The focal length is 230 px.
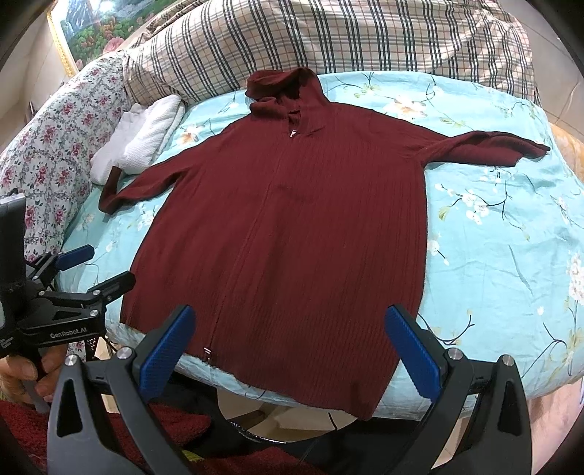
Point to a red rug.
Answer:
(177, 425)

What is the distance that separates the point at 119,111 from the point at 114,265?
67.2cm

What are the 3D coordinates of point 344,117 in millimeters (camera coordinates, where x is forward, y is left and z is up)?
(413, -114, 260)

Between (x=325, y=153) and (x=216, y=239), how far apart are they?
0.231 meters

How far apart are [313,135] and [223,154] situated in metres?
0.192

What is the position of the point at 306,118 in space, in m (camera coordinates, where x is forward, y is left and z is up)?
(0.432, -0.037, 0.262)

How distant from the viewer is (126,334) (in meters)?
0.273

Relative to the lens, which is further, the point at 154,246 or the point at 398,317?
the point at 154,246

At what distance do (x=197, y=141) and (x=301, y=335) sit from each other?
55.1 cm

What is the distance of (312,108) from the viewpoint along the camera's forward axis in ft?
1.462

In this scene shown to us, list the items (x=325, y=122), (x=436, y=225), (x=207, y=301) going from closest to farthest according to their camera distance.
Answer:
(x=436, y=225) → (x=207, y=301) → (x=325, y=122)

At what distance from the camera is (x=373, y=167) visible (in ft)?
1.036

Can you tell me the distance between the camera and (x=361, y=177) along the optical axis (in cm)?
31.1

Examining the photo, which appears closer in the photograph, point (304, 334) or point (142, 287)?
point (304, 334)

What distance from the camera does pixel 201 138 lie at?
52.9 cm

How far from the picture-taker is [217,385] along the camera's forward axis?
0.214 metres

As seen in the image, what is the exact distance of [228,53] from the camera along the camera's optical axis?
46.5 centimetres

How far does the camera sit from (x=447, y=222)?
0.218 metres
